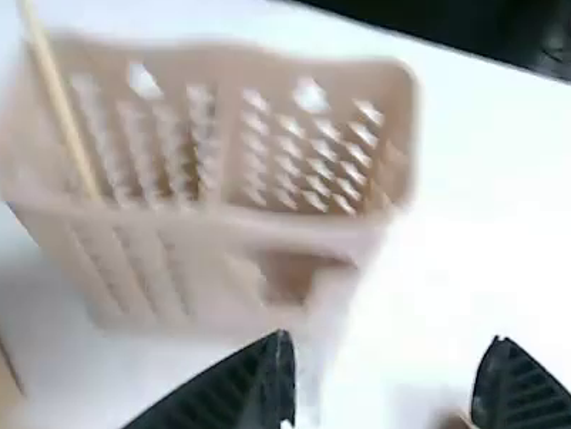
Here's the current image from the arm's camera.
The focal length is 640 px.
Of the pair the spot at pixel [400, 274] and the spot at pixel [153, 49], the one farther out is the spot at pixel [400, 274].
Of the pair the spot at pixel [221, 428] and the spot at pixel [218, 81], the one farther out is the spot at pixel [218, 81].
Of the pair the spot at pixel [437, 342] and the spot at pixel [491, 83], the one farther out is the spot at pixel [491, 83].
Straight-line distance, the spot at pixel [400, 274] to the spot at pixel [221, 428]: 11.0 inches.
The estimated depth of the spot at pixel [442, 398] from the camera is 13.3 inches.
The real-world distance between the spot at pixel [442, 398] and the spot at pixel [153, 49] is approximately 8.9 inches.
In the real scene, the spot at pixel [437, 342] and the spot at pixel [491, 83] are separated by 7.5 inches, point to point.
